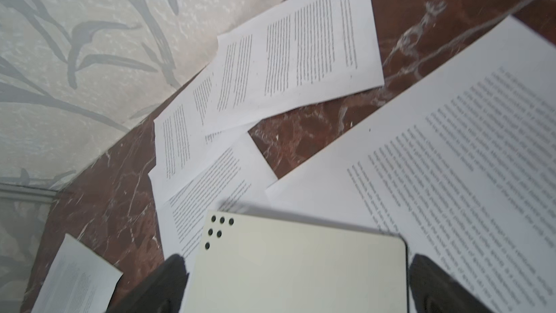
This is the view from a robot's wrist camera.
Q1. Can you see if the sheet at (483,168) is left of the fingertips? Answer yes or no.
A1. No

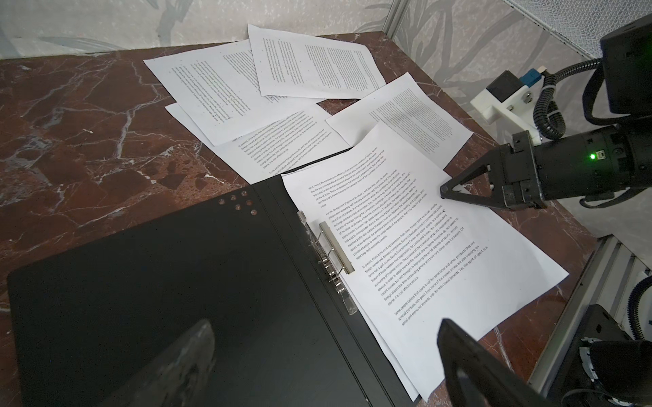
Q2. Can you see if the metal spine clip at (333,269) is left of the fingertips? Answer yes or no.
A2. No

